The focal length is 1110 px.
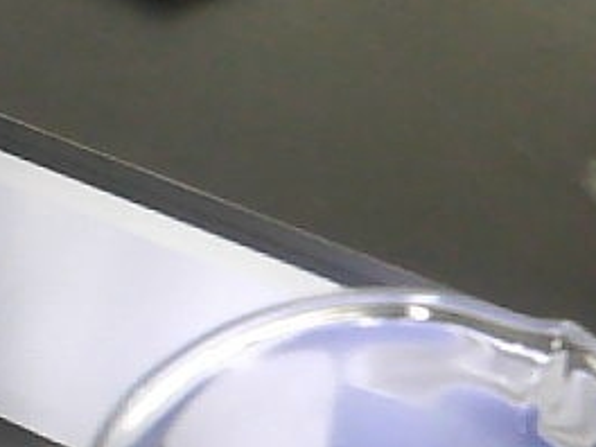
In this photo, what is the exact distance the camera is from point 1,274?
132.2cm

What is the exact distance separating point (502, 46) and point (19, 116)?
1.152 ft

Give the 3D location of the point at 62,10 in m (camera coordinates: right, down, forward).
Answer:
(-0.154, -0.141, 0.760)

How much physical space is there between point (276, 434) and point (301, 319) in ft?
0.040

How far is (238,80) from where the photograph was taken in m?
0.720

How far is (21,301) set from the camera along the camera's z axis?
1.332m

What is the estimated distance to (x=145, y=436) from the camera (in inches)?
4.43

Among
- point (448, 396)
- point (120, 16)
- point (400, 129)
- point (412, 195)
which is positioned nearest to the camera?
point (448, 396)

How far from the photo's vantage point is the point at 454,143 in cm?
69.4

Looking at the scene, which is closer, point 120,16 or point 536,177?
point 536,177

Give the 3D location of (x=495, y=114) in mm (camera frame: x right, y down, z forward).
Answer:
(130, -72, 730)

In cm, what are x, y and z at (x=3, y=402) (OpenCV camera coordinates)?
(-36.6, 22.5, 144.6)

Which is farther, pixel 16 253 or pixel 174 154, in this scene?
pixel 16 253

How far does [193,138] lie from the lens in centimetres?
65.8

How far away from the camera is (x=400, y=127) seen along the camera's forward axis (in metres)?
0.702

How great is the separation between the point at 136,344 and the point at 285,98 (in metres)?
0.640

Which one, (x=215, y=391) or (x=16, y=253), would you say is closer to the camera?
(x=215, y=391)

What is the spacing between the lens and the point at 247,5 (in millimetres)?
806

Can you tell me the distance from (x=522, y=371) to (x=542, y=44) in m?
0.743

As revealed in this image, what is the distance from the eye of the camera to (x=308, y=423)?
0.361 ft

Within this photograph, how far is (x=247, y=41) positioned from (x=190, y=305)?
53.1 centimetres

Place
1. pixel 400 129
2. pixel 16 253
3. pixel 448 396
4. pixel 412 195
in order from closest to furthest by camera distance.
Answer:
pixel 448 396 < pixel 412 195 < pixel 400 129 < pixel 16 253

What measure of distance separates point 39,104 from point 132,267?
579 mm
